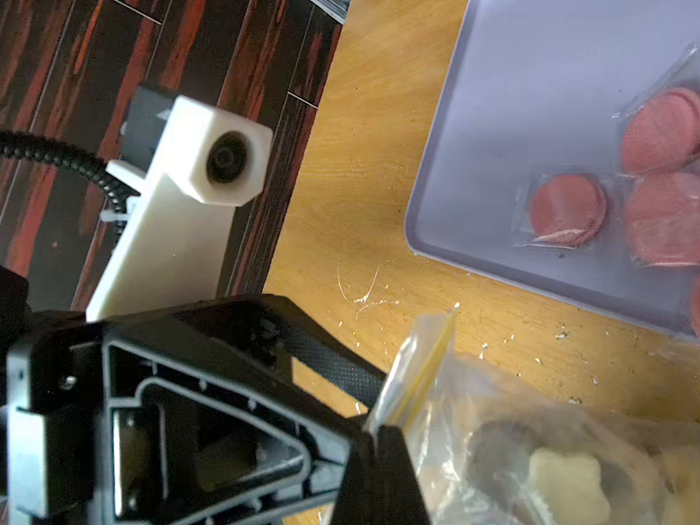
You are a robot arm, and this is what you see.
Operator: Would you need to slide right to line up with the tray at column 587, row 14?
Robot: yes
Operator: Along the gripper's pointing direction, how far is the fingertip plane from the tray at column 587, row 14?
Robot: 10.1 inches
